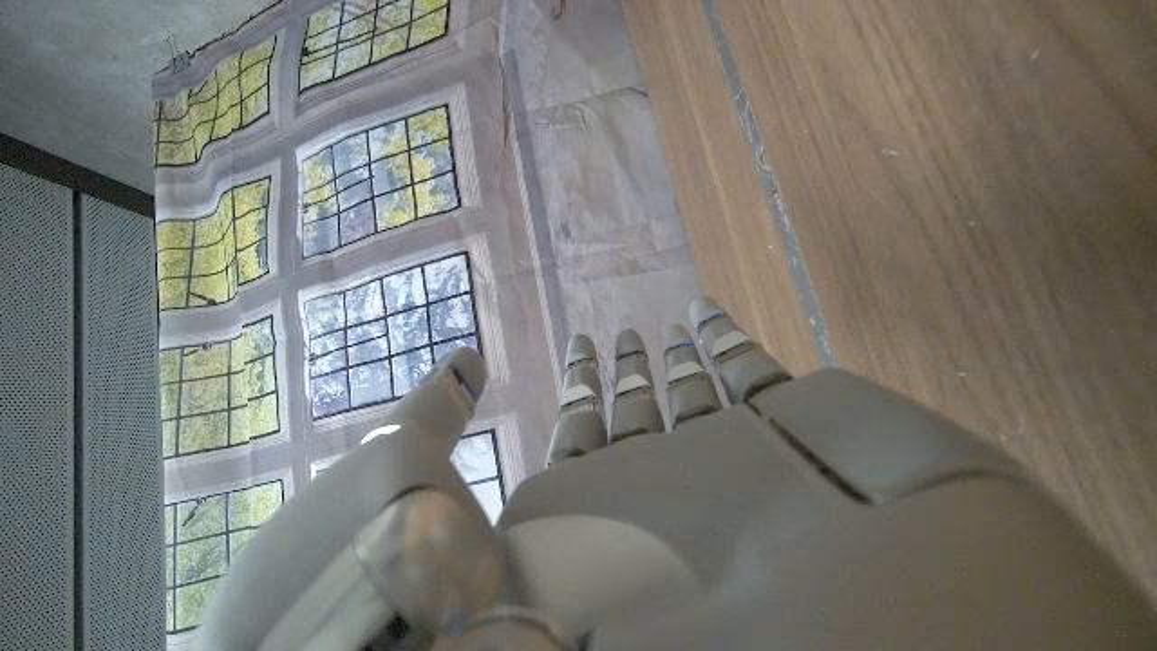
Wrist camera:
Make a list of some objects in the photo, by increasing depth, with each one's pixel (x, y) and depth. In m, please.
brown wooden panel: [727, 217]; 0.357 m
printed window fabric backdrop: [253, 353]; 0.625 m

